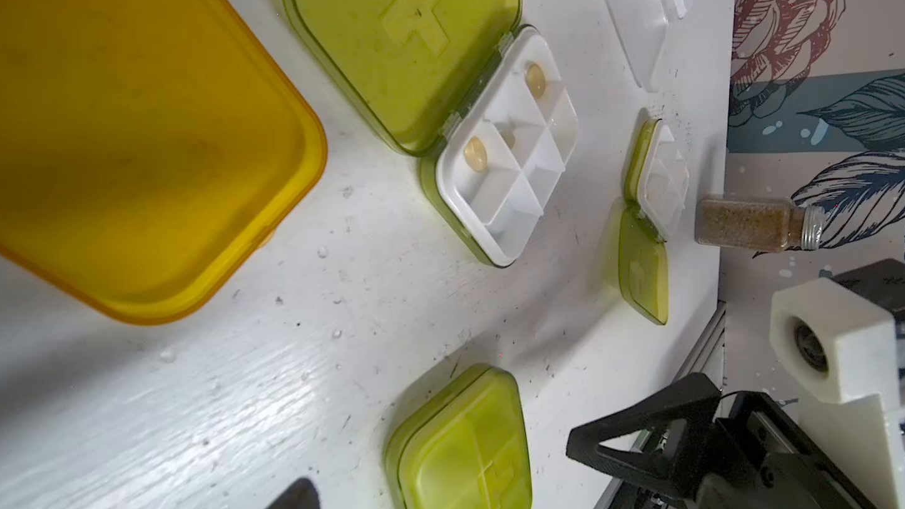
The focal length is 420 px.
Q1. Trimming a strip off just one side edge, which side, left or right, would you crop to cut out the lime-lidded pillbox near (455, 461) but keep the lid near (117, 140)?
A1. right

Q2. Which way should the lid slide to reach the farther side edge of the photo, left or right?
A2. right

